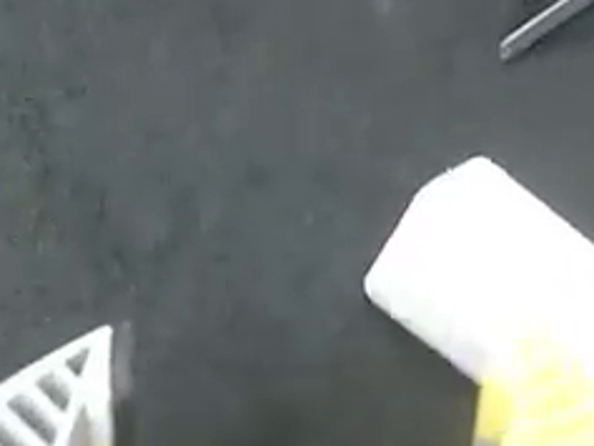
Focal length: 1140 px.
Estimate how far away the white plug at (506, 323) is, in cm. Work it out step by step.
Actual size ≈ 3.5 cm
Edges: (465, 375), (580, 233)
Size in the image = √((580 − 465)² + (375 − 233)²) = 183 px
Depth = focal length × actual size ÷ size in the image = 1140 × 3.5 ÷ 183 = 21.8 cm
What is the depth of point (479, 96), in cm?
24.5
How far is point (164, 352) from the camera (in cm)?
20.7
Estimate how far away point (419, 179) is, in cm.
23.4
